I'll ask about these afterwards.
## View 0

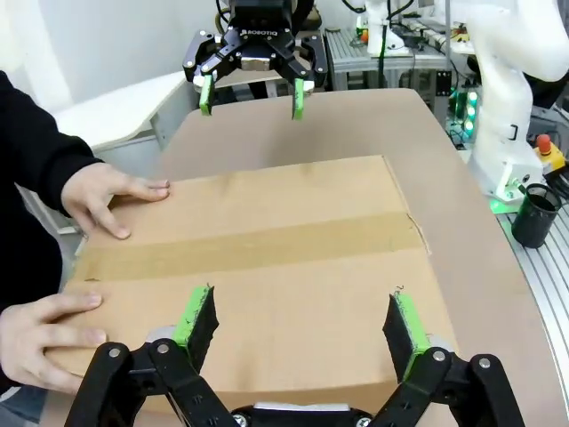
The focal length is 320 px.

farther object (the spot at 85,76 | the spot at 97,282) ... spot at 85,76
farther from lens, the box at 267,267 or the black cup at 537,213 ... black cup
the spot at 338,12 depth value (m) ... 2.046
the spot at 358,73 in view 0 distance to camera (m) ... 1.787
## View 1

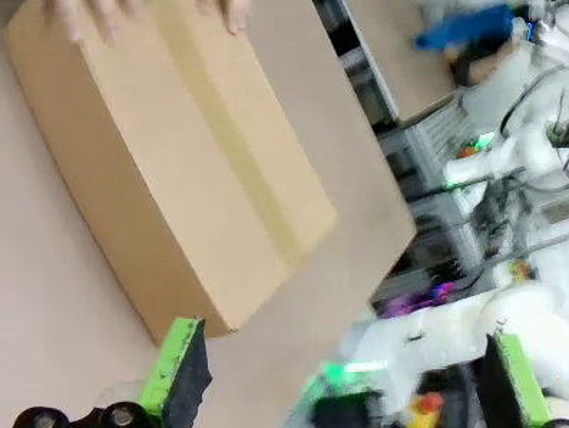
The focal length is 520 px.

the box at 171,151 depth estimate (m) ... 0.444
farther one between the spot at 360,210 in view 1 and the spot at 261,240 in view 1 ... spot at 360,210 in view 1
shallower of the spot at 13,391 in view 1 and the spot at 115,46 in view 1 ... spot at 13,391 in view 1
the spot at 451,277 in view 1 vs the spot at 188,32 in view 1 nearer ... spot at 188,32 in view 1
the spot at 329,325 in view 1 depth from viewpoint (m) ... 0.724
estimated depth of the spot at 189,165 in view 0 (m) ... 0.606
